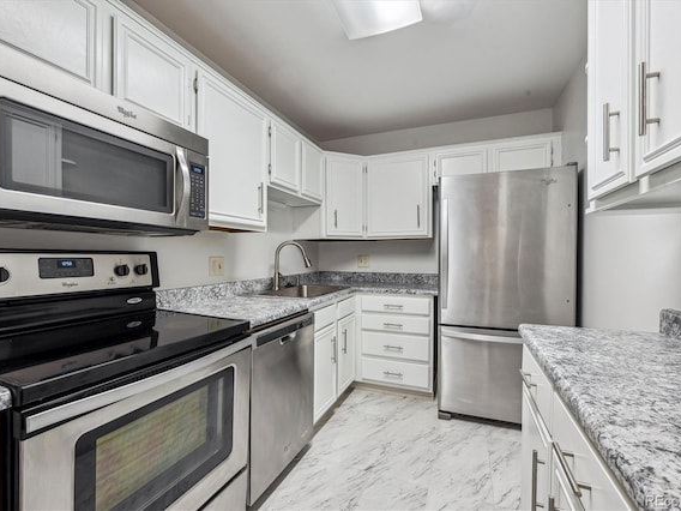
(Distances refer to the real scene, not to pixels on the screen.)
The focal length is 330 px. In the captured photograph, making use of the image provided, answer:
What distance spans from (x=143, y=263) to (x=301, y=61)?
5.13 feet

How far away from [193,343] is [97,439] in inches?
13.0

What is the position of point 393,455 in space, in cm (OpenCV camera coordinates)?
(31, 116, 193)

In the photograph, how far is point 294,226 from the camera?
3041 millimetres

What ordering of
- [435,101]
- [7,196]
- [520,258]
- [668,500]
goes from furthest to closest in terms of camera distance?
[435,101], [520,258], [7,196], [668,500]

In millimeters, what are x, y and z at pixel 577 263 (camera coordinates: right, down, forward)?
(1494, 48, 2103)

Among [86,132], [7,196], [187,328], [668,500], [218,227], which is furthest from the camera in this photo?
[218,227]

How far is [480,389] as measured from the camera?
2275 mm

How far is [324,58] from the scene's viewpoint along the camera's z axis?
2.09 metres

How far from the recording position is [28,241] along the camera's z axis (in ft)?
3.92

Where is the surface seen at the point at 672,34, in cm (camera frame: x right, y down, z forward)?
(64, -43, 64)

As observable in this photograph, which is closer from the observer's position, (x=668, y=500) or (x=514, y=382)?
(x=668, y=500)

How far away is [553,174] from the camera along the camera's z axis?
6.85 ft

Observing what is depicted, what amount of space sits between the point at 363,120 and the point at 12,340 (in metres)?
2.85

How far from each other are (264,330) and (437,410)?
166 centimetres

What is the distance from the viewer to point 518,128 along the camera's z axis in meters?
2.93

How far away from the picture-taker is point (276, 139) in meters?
2.18

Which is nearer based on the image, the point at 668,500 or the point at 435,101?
the point at 668,500

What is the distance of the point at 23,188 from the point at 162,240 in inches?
34.1

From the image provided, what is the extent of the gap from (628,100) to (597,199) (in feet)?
1.20

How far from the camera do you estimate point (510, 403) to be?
2205 millimetres

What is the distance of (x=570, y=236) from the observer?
205 cm

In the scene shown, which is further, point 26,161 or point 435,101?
point 435,101
